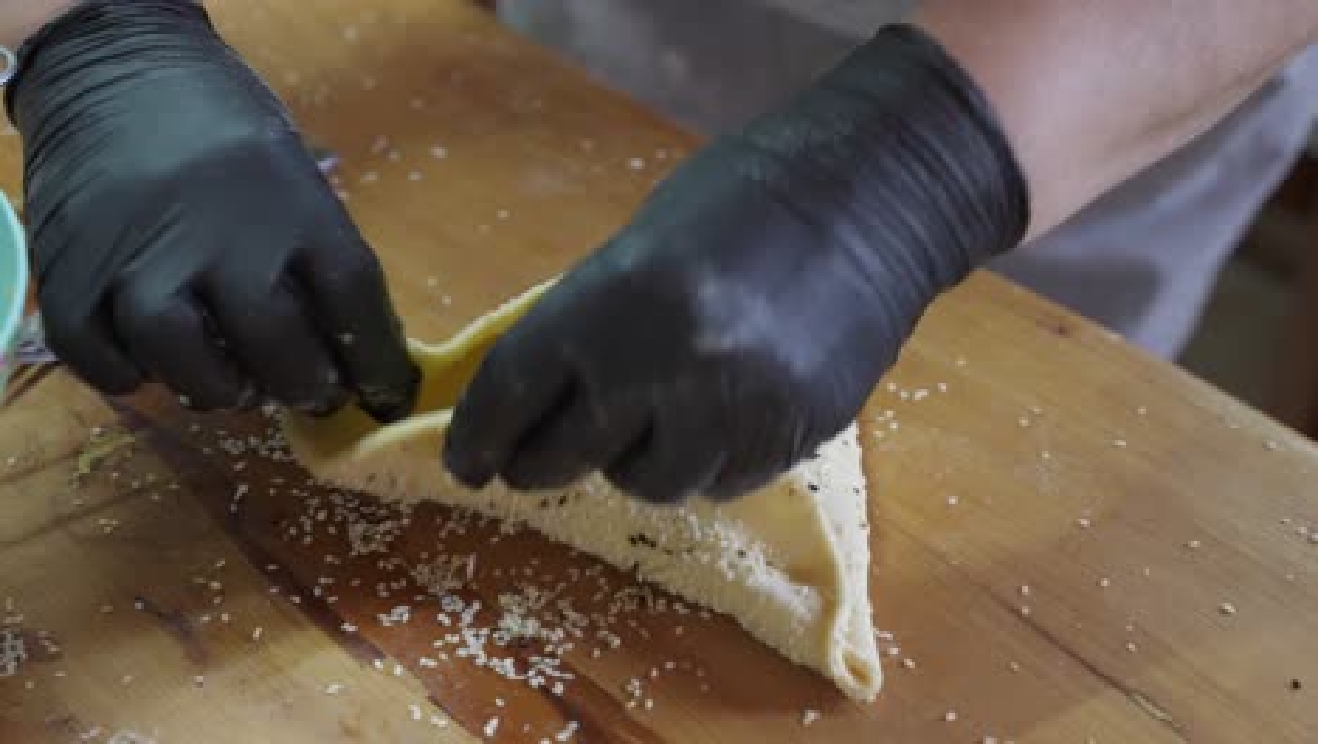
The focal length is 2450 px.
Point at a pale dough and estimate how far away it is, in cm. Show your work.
Position in the image: (674, 550)
Opposite edges: (291, 421), (865, 596)
Size in the image = √((865 − 291)² + (596 − 421)²) = 600 px
Actual size ≈ 18.1 cm
Distance from the camera = focal length × actual size / size in the image = 2450 × 18.1 / 600 = 73.9 cm
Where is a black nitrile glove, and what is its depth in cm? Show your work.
Position in the image: (756, 291)
Opposite edges: (468, 483), (987, 111)
Size in the image = √((987 − 468)² + (483 − 111)²) = 639 px
Actual size ≈ 17.4 cm
Distance from the camera = focal length × actual size / size in the image = 2450 × 17.4 / 639 = 66.7 cm
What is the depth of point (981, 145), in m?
0.692
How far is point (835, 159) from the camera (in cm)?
68.3
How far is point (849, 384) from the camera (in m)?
0.674
